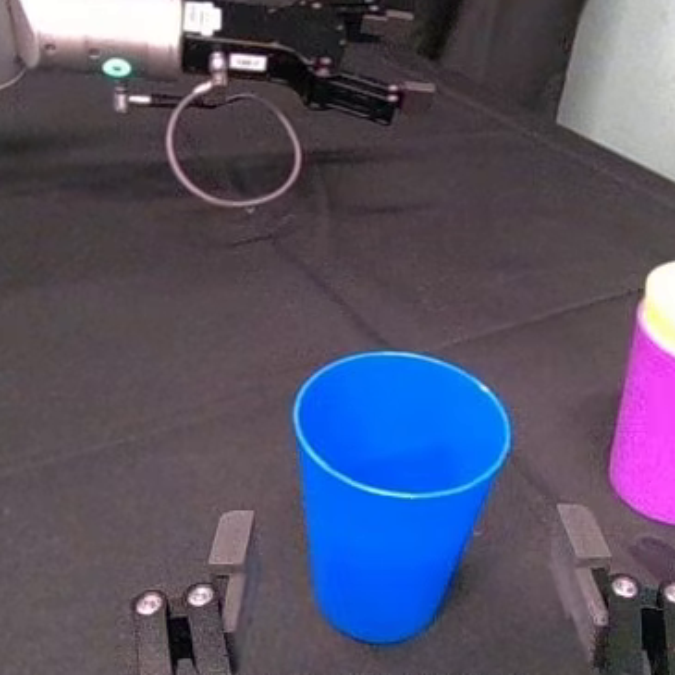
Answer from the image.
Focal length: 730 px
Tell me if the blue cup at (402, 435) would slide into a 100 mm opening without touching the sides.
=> Yes
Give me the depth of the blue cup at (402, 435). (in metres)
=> Roughly 0.255 m
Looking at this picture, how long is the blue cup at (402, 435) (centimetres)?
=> Roughly 9.1 cm
